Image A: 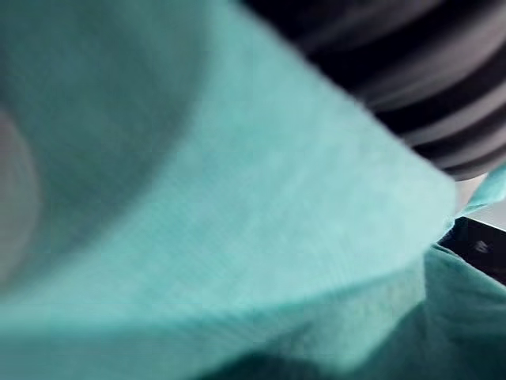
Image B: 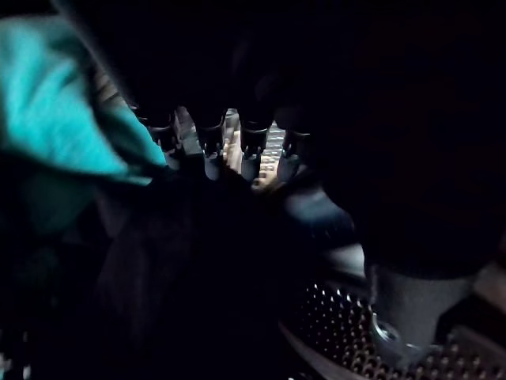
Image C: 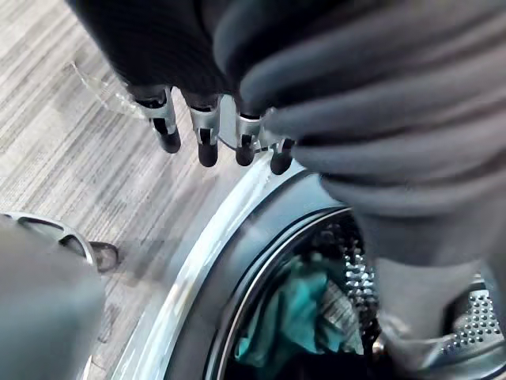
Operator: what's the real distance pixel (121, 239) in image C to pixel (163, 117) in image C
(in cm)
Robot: Around 52.7 centimetres.
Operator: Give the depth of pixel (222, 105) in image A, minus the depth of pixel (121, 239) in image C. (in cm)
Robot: -52.0 centimetres.
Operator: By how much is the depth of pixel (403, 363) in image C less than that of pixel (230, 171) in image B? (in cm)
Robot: 5.2 centimetres.
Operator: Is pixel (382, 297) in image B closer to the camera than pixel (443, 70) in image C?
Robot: No.
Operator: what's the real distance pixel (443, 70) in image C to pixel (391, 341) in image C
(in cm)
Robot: Around 9.8 centimetres.
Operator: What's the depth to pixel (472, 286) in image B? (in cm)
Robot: Around 6.0 centimetres.
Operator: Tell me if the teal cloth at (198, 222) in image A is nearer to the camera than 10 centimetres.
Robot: Yes.
